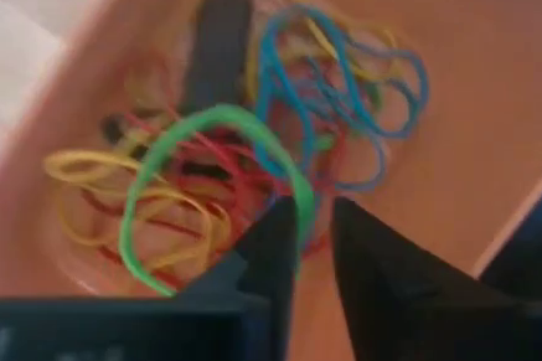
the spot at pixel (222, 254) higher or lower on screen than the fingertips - lower
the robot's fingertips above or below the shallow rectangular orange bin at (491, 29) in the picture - below
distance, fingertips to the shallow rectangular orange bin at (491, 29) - 3.3 in
